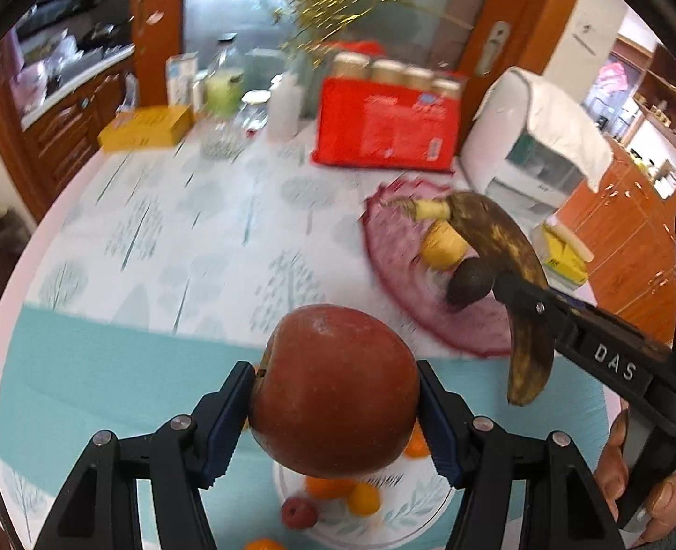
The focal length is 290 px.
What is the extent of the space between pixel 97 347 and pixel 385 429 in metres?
0.325

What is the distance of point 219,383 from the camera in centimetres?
25.3

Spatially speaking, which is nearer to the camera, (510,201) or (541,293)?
(541,293)

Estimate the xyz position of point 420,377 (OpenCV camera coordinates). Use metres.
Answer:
(0.031, 0.037, 0.098)

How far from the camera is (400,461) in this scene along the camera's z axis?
246 mm

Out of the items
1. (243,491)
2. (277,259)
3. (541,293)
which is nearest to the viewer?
(541,293)

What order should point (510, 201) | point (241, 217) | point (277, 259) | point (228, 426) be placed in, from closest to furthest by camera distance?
point (228, 426), point (277, 259), point (241, 217), point (510, 201)

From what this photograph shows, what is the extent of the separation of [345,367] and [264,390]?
0.095 feet

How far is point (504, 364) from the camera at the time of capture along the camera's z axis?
338 millimetres

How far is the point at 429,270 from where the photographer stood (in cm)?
39.2

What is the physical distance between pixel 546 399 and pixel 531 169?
0.426m

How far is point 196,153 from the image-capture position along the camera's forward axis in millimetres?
444

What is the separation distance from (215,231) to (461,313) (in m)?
0.347

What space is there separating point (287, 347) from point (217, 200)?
0.363m

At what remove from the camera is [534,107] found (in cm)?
33.1

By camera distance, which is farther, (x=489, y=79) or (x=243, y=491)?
(x=489, y=79)

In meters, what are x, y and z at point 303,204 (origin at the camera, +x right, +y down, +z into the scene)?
(-0.051, -0.104, 0.415)

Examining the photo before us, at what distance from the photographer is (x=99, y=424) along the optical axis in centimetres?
18.9

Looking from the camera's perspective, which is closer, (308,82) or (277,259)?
(277,259)

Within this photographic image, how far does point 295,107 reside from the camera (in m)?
0.472

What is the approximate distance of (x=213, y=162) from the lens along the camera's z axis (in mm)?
436

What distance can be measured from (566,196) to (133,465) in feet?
2.491

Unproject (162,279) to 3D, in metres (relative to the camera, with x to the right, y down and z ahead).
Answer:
(-0.210, 0.002, 0.300)
